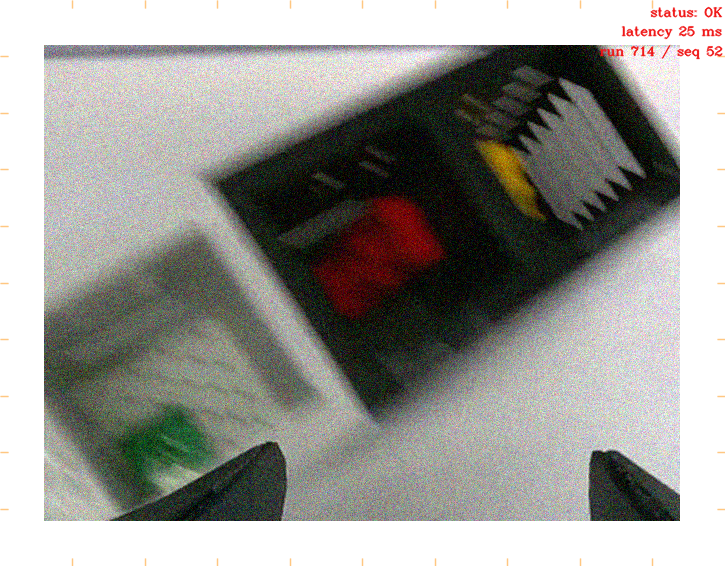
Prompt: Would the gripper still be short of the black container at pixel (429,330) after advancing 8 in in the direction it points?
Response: nope

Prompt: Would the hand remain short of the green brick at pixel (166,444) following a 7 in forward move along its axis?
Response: nope

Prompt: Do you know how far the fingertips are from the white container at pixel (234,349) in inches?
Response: 8.7 in

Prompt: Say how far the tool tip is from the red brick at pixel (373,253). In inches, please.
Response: 7.5 in

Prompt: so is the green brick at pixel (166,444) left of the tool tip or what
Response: yep

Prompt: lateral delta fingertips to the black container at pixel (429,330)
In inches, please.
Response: left by 0.3 in

